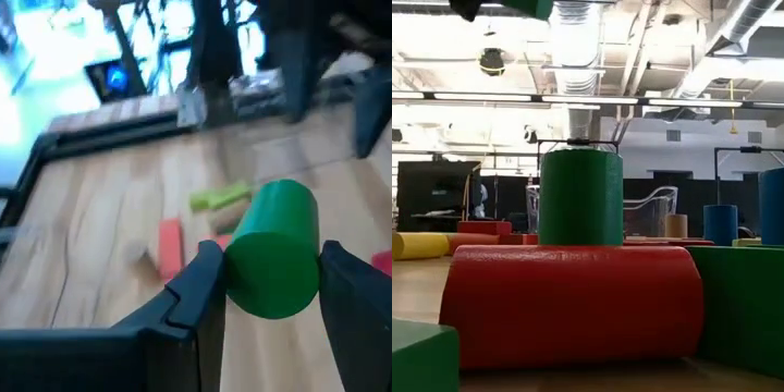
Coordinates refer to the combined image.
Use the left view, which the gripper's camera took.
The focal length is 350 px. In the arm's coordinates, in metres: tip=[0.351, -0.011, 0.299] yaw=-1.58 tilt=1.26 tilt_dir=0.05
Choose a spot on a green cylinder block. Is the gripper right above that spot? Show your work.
Green cylinder block: pixel (272, 256)
Spot straight below the gripper: (270, 261)
Offset right in the image ≈ 0.001 m
Offset up in the image ≈ -0.006 m
Image right, in the arm's axes = (cos(yaw), sin(yaw)) = (cos(-1.58), sin(-1.58)) = (-0.009, -1.000)
Image up, in the arm's axes = (-sin(yaw), cos(yaw)) = (1.000, -0.009)
Move = offset right × image right + offset up × image up = 0.001 × (-0.009, -1.000) + (-0.006) × (1.000, -0.009) = (-0.006, -0.001) m
Goal = tip + move = (0.351, -0.011) + (-0.006, -0.001) = (0.345, -0.012) m
Length of the move = √((-0.006)² + (-0.001)²) = 0.006 m
Lined up (within 0.02 m)? 0.006 < 0.02, so yes
